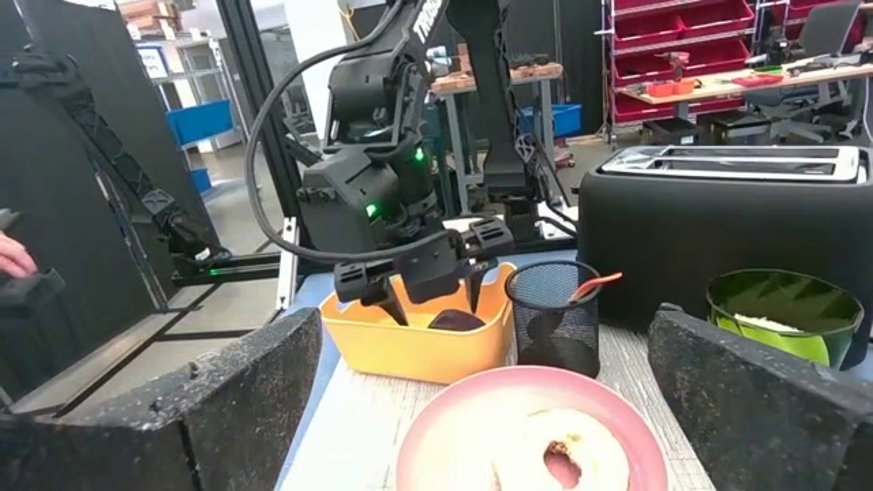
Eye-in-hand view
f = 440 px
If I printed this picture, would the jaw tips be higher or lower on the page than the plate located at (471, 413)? The jaw tips are higher in the picture.
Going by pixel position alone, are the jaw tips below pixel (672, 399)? No.
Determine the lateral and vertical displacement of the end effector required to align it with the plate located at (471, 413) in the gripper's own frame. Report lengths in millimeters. You'd move 17 mm to the right and 214 mm down.
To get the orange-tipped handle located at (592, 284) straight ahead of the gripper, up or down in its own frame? The gripper should go down.
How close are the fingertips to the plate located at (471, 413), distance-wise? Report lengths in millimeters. Close to 302 mm.
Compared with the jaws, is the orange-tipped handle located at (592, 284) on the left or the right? It's right for the orange-tipped handle located at (592, 284).
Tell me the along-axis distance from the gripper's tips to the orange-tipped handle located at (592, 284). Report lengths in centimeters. Close to 20.0 cm.
